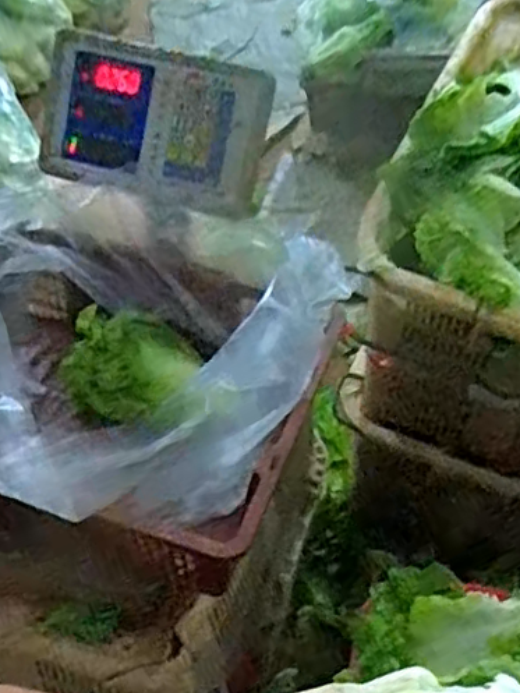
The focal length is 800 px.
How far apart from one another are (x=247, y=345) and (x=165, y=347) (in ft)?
0.964

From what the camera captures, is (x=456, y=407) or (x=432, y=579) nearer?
(x=432, y=579)

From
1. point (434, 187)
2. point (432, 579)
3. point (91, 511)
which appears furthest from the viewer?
point (434, 187)

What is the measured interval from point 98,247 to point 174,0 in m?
1.944

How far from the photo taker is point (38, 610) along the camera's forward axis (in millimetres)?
853

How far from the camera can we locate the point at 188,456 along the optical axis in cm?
68.3

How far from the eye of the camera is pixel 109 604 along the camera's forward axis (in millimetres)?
848

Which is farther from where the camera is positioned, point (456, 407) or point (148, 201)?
point (456, 407)

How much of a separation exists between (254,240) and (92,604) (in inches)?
16.88

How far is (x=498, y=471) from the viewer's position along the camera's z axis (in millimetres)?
1148

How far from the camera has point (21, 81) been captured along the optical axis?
2371mm

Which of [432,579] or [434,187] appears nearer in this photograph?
[432,579]

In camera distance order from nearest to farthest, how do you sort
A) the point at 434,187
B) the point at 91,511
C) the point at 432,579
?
the point at 91,511 → the point at 432,579 → the point at 434,187

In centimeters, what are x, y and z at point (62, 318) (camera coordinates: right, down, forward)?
(-24.4, -2.9, 99.2)

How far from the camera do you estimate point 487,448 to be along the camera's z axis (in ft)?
3.689

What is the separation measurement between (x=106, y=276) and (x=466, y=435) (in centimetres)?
57.2

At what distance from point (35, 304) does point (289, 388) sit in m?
0.414

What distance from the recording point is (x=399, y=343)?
3.466 ft

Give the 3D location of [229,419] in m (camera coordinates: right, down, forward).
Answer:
(-0.026, 0.065, 0.681)

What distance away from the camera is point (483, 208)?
1.031 m

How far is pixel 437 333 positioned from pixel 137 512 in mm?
471

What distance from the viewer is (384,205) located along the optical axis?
1.019 m

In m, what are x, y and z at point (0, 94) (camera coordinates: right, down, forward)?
(-0.580, -0.549, 1.875)
